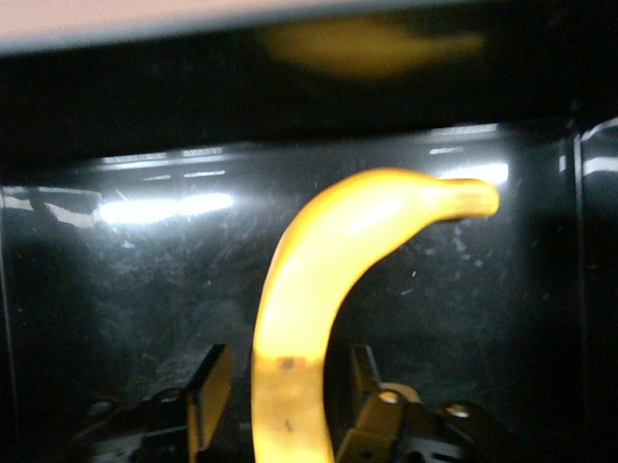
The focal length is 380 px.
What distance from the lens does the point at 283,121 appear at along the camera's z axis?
152 millimetres

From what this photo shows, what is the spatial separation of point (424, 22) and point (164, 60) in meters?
0.065

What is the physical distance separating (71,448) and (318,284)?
81 mm

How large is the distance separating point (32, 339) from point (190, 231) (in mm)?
110

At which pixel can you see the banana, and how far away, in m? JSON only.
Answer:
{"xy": [319, 280], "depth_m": 0.130}

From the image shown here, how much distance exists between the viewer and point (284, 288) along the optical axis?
13.1 centimetres

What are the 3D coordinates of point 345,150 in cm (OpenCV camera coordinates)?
(1.6, -4.1, 17.9)

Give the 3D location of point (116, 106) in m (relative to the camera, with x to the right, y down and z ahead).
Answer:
(-0.066, -0.043, 0.124)

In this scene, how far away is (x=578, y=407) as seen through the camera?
0.569 feet

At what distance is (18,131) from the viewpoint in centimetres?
14.4

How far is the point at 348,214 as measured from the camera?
131mm

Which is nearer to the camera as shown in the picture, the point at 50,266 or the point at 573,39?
the point at 573,39

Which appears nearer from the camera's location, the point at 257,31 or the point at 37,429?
the point at 257,31

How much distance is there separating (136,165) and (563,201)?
207 mm

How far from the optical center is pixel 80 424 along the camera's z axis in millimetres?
100

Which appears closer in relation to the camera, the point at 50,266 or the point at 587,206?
the point at 587,206

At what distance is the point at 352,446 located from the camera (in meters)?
0.087

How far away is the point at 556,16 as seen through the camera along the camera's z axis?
0.283 ft
